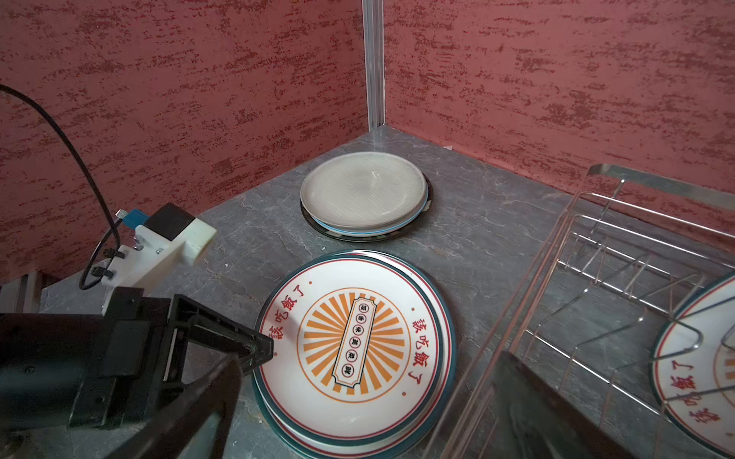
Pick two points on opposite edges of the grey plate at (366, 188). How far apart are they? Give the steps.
Actual size ≈ 20.3 cm
Edge pixels: (302, 204), (423, 176)
Apparent size = √((423 - 302)² + (204 - 176)²) = 124 px
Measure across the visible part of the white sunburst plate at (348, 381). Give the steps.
Actual size ≈ 18.5 cm
Edge pixels: (257, 327), (440, 373)
Apparent size = √((440 - 257)² + (373 - 327)²) = 189 px
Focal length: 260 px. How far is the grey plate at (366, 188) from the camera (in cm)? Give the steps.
Distance = focal length · actual size / apparent size = 260 · 20.3 / 124 = 42.6 cm
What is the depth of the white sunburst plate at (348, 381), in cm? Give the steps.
Distance = focal length · actual size / apparent size = 260 · 18.5 / 189 = 25.4 cm
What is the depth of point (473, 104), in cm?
52.4
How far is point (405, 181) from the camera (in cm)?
44.1
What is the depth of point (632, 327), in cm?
27.5
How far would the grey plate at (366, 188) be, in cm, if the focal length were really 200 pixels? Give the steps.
Distance = focal length · actual size / apparent size = 200 · 20.3 / 124 = 32.7 cm
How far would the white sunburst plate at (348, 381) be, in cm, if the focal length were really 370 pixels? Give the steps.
Distance = focal length · actual size / apparent size = 370 · 18.5 / 189 = 36.2 cm
